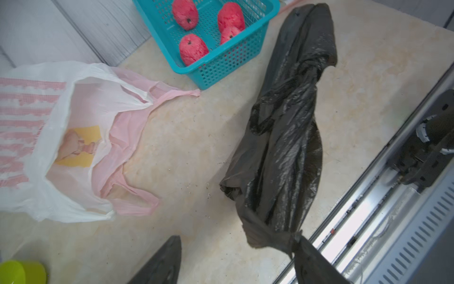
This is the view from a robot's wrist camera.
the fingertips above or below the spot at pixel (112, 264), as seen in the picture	above
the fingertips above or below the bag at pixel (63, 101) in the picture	below
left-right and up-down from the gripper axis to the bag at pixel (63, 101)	left by 29.5 centimeters; up by 3.1 centimeters
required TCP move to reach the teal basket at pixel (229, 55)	left by 0.3 centimeters; up by 10.1 centimeters; forward by 35.1 centimeters
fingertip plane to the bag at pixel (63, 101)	22.3 centimeters
